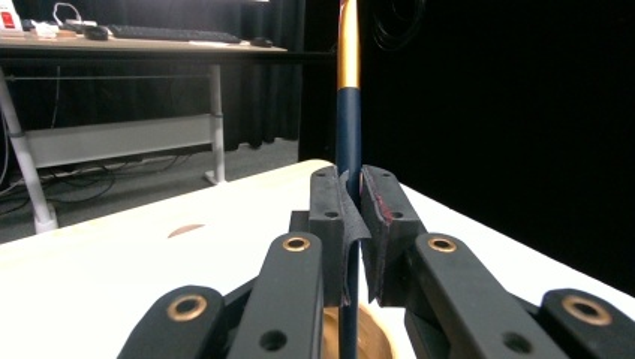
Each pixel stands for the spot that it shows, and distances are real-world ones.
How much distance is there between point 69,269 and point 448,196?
3.469ft

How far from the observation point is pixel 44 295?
8.69 inches

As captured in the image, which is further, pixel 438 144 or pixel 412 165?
pixel 412 165

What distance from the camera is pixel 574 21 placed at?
0.772 metres

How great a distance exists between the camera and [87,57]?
0.784 m

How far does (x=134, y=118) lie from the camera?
146.6 cm

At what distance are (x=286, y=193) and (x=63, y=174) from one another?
174.1 centimetres

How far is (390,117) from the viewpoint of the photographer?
1200 mm

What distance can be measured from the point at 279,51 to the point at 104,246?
972mm

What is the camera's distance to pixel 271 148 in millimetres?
2252

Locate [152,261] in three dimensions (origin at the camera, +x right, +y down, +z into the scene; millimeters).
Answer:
(-132, 66, 259)

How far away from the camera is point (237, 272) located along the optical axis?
0.256 metres

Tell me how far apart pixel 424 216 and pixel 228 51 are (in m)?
0.888

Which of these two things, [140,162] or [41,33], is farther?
[140,162]

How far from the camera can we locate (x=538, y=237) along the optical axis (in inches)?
36.27

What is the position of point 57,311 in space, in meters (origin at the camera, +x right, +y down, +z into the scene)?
(-0.169, 0.087, 0.210)

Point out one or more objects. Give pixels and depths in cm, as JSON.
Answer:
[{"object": "brush", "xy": [348, 112], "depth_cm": 11.9}]

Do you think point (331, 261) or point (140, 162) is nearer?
point (331, 261)
